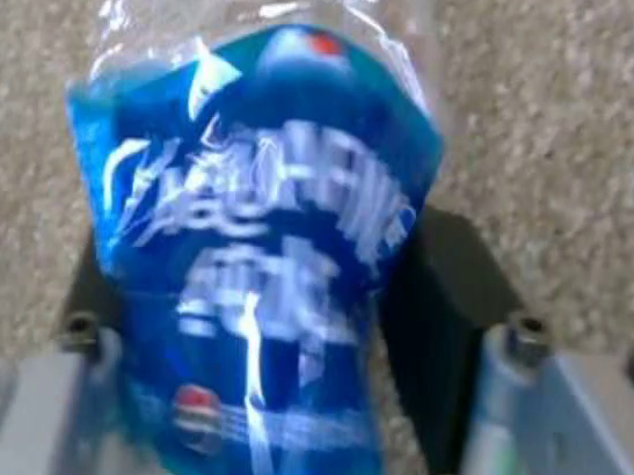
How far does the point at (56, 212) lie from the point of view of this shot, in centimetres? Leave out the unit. 18.3
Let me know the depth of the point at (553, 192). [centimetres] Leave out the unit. 16.7
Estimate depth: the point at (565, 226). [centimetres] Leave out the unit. 16.6
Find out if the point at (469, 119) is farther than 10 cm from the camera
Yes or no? yes
